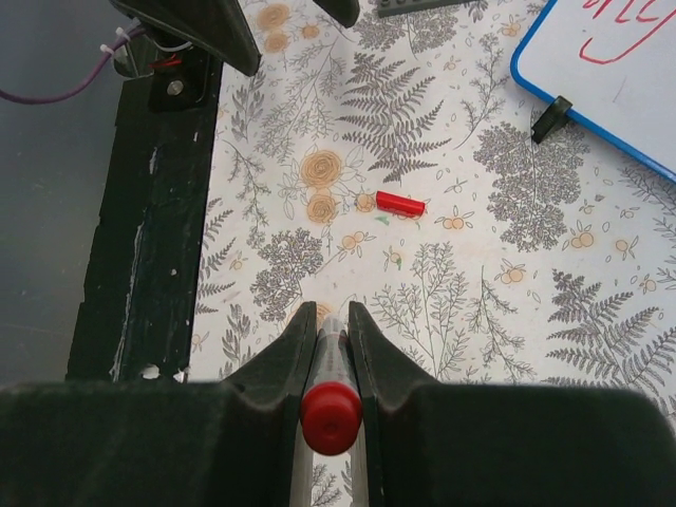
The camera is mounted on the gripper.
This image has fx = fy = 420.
How far into the scene is point (190, 378), counting from the camera?
0.345 m.
Please report the distance between the lens and point (556, 337).
0.296 m.
Need the farther of point (187, 92) and point (329, 369) from the camera.
Point (187, 92).
Checking: how far is point (249, 188) from point (289, 248)?
0.078 m.
